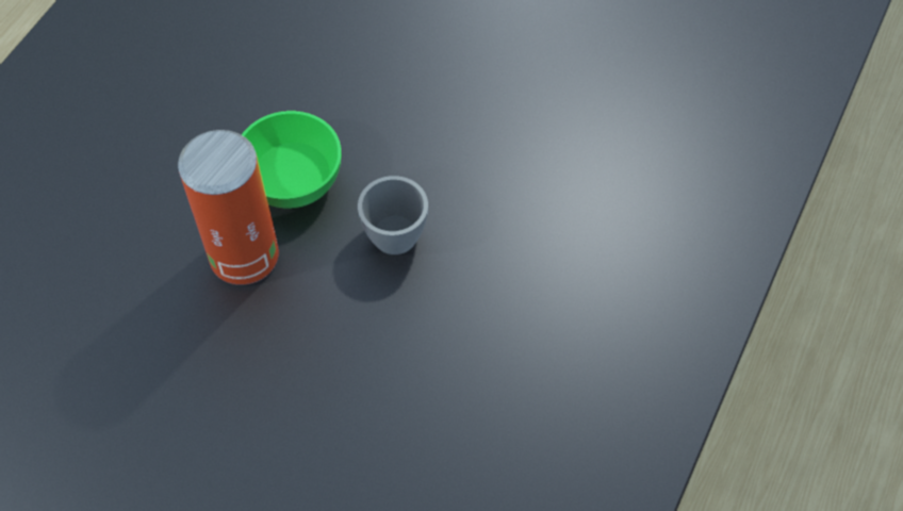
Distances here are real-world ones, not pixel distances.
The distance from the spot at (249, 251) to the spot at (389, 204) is 12.1 cm.
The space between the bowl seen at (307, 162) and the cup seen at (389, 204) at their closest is 3.2 cm.
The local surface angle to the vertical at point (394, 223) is 90°.
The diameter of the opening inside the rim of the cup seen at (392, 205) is 4.6 cm.
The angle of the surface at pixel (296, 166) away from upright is 90°.
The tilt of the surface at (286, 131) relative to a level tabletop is 65°.
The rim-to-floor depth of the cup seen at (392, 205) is 4.0 cm.
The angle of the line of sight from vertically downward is 30°.
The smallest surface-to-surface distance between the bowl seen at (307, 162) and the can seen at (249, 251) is 1.1 cm.
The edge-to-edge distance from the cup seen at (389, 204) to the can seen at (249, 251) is 6.5 cm.
